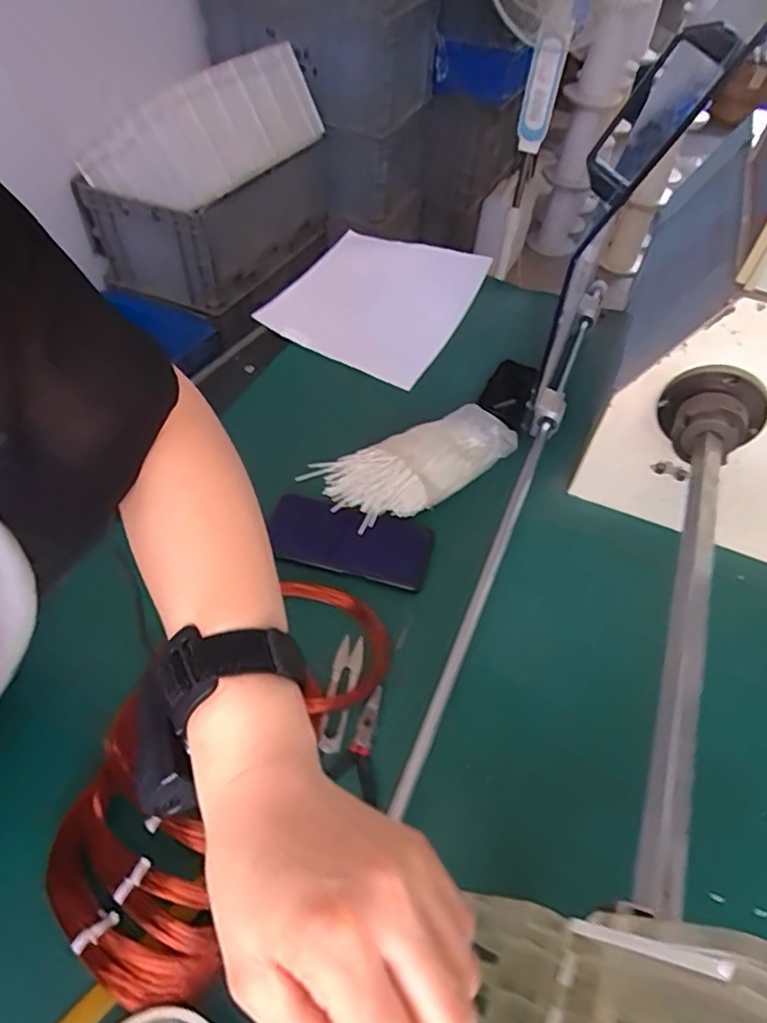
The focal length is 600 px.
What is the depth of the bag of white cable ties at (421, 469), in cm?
65.1
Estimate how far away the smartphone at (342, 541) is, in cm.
60.0
